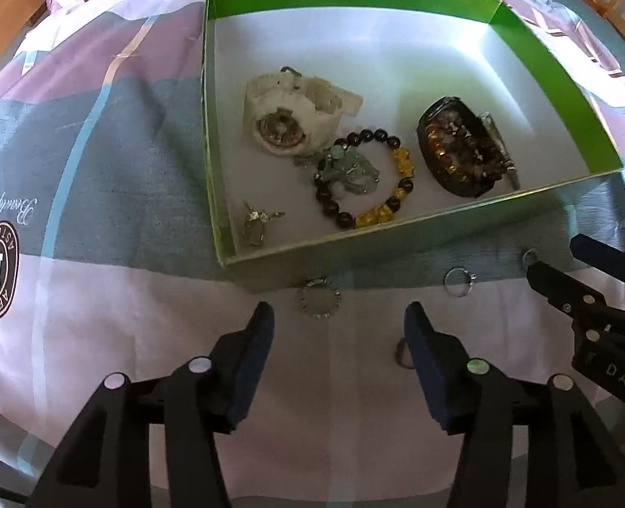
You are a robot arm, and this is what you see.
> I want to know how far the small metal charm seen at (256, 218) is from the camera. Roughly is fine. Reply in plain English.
About 16 cm from the camera.
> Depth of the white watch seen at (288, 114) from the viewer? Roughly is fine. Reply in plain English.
Estimated at 15 cm.
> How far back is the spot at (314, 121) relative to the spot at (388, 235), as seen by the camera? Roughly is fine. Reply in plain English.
5 cm farther.
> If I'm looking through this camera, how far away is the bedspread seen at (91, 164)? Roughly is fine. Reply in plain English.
About 17 cm from the camera.
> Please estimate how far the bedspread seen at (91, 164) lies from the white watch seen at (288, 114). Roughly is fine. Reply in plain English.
That's roughly 15 cm.
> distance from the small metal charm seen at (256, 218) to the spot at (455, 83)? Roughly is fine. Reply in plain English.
Around 21 cm, point to point.
